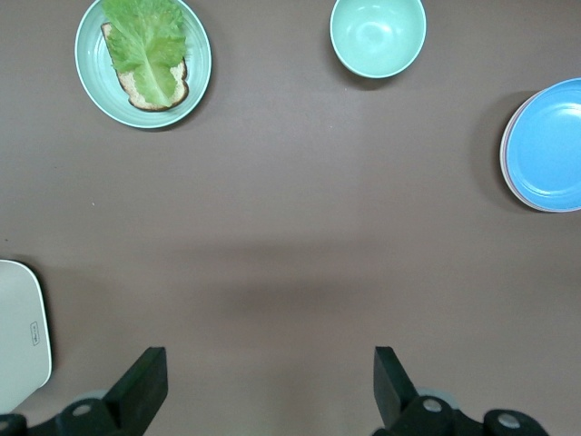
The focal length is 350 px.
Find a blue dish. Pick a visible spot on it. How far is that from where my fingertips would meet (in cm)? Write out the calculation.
Where the fingertips would meet: pixel (271, 355), depth ≈ 16.4 cm
Blue dish: pixel (550, 153), depth ≈ 55.0 cm
Forward = object depth − fingertip depth = 55.0 − 16.4 = 38.6 cm
Right of the fingertips ≈ 41.6 cm
Down from the fingertips ≈ -17.0 cm
Total distance = √(forward² + right² + down²) = √(38.6² + 41.6² + (-17.0)²) = 59.2 cm
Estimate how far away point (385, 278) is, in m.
0.594
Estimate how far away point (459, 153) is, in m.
0.564
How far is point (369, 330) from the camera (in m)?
0.607
